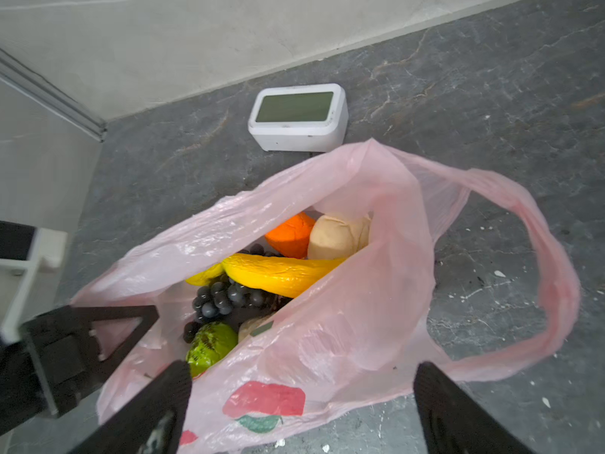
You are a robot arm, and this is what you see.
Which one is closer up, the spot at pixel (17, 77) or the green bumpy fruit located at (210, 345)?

green bumpy fruit located at (210, 345)

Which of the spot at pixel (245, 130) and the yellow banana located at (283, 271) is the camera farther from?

spot at pixel (245, 130)

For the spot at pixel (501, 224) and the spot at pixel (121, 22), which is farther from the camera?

spot at pixel (121, 22)

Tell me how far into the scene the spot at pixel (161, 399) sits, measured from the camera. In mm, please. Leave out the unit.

76

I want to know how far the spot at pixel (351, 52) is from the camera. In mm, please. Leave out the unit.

411

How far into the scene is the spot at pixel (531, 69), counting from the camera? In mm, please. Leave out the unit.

307

